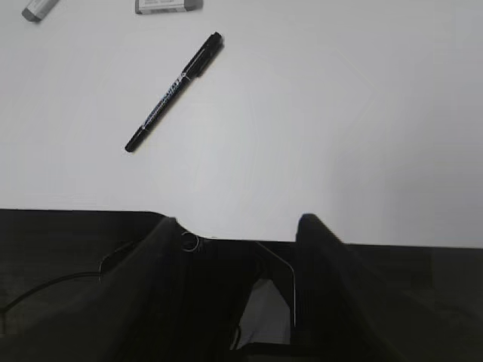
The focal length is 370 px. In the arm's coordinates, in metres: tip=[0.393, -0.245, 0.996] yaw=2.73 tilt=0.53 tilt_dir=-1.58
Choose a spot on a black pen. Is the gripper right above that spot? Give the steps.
Black pen: pixel (212, 45)
Going straight down, the gripper lands at: (288, 207)
Offset right in the picture ~ -0.066 m
Offset up in the picture ~ 0.147 m
Picture right, in the arm's axes = (cos(yaw), sin(yaw)) = (cos(2.73), sin(2.73)) = (-0.916, 0.400)
Picture up, in the arm's axes = (-sin(yaw), cos(yaw)) = (-0.400, -0.916)
Move = offset right * picture right + offset up * picture up = -0.066 * (-0.916, 0.400) + 0.147 * (-0.400, -0.916) = (0.002, -0.161) m
Target = tip + move = (0.393, -0.245) + (0.002, -0.161) = (0.395, -0.406) m
Distance to move = sqrt(0.002**2 + (-0.161)**2) = 0.161 m
Lined up (within 0.02 m)? 0.161 >= 0.02, so no
